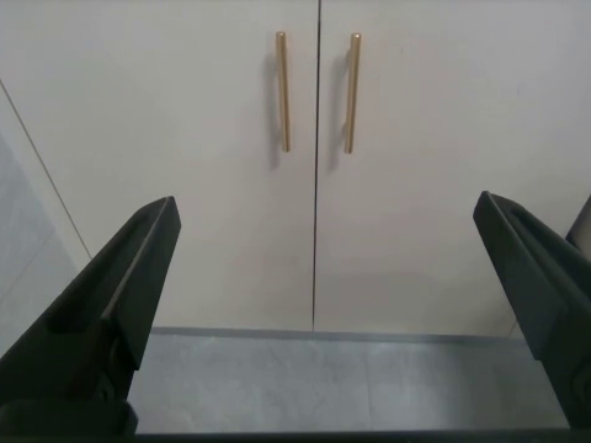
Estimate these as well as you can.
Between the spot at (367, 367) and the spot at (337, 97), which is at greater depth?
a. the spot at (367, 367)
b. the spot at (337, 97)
a.
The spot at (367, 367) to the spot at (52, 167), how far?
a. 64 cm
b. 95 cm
a.
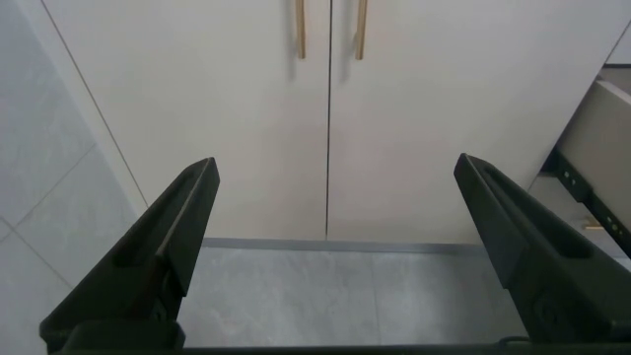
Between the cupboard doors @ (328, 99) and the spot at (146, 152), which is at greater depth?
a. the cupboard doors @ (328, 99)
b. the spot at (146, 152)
b.
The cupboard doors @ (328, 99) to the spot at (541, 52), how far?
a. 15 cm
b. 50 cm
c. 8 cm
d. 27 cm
d.
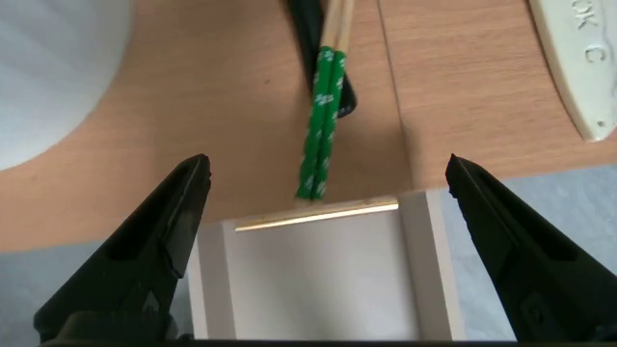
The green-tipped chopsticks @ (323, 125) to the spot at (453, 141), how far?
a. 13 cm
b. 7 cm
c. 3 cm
b.
